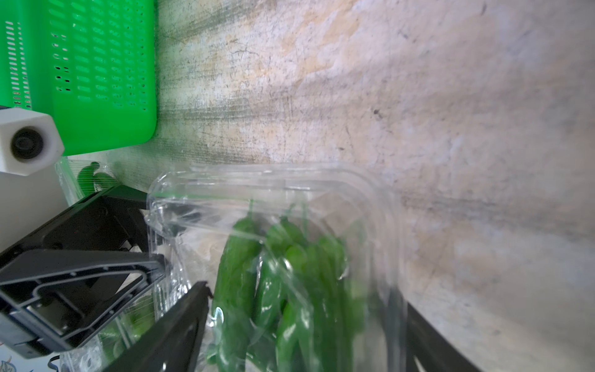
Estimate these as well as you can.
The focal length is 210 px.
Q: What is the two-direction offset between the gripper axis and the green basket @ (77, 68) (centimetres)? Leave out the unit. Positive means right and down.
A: [-16.8, -8.6]
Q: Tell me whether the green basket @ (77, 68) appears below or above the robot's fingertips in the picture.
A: above
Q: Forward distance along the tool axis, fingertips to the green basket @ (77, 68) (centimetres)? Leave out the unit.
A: 11.7
